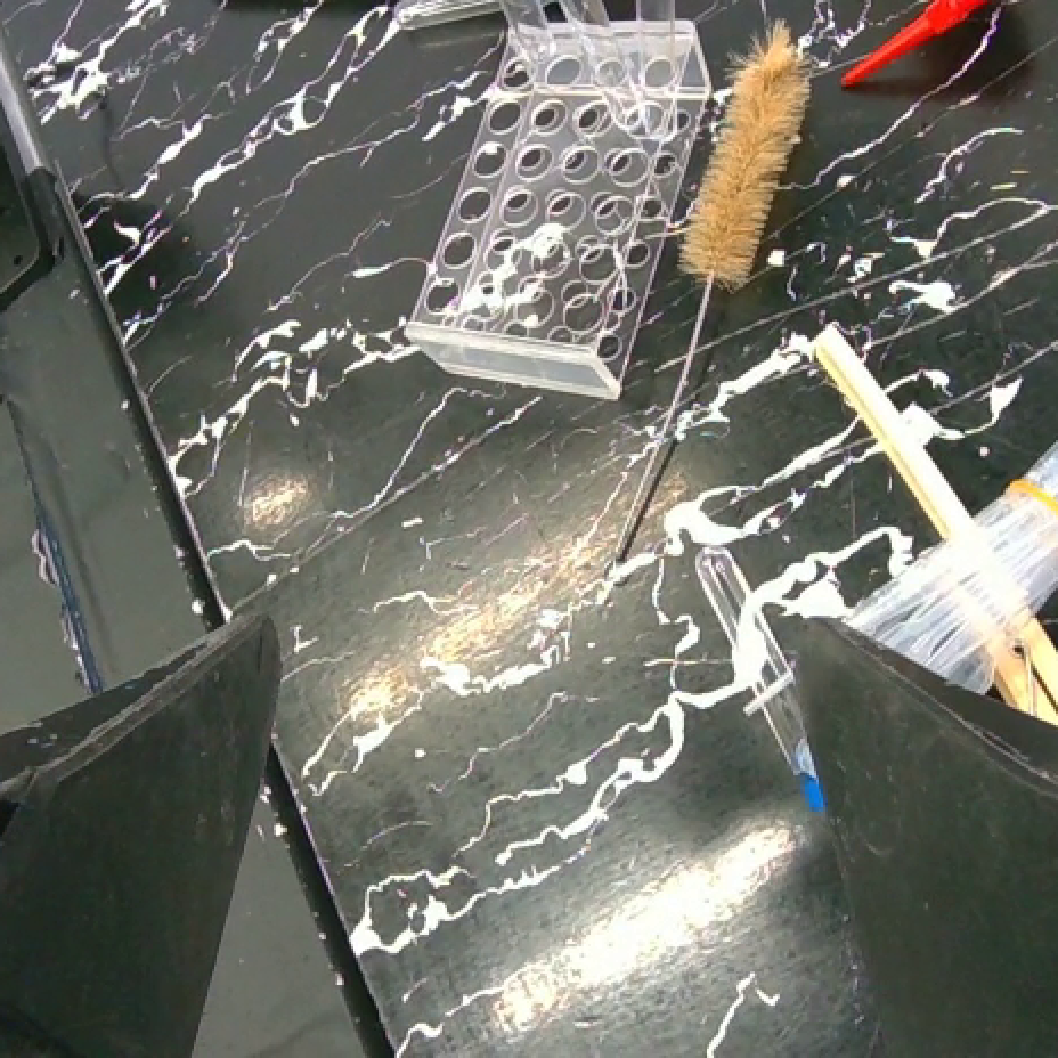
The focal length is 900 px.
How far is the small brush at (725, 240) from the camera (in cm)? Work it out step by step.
Actual size ≈ 17.5 cm
Endpoints: (649, 502), (787, 29)
Size in pixels = √((787 - 649)² + (502 - 29)²) = 493 px
Distance = focal length · actual size / size in pixels = 900 · 17.5 / 493 = 31.9 cm
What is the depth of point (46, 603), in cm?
39.8
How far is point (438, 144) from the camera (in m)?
0.387
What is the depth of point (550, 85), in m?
0.359
